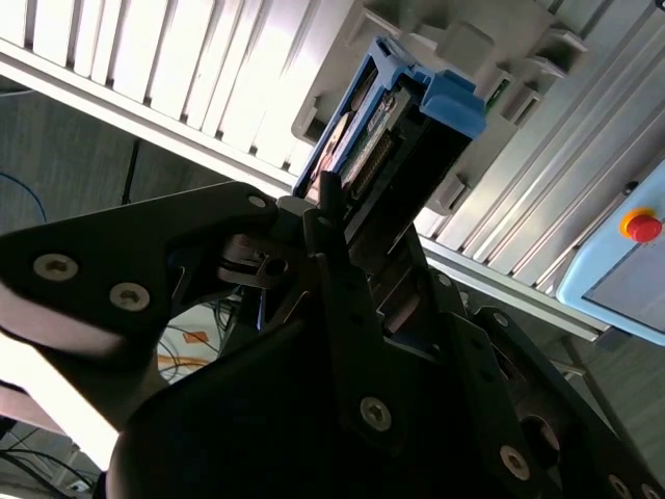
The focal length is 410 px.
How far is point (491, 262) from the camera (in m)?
0.52
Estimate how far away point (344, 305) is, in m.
0.09
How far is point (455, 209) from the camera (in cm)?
45.1
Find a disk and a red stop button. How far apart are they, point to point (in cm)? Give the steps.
Disk: pixel (400, 125), depth ≈ 12.5 cm
Red stop button: pixel (641, 222), depth ≈ 42.3 cm
Difference across the image ≈ 30.2 cm
Depth difference = 42.3 − 12.5 = 29.8 cm
Straight-line distance = √(difference across the image² + depth difference²) = √(30.2² + 29.8²) = 42.4 cm
